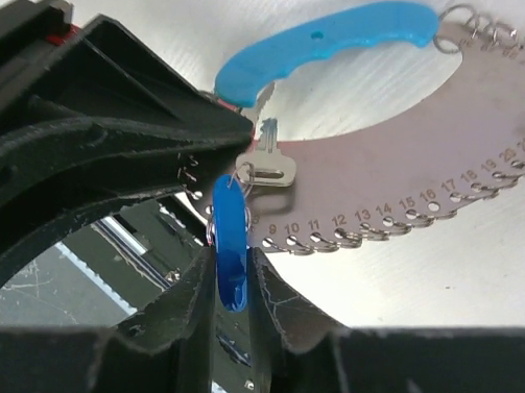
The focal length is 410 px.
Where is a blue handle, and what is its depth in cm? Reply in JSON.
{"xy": [373, 24], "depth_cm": 20.3}
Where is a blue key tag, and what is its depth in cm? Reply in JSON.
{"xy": [229, 212], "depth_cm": 13.9}
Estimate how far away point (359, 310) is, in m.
0.305
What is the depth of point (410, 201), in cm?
15.9
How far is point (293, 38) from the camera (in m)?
0.207
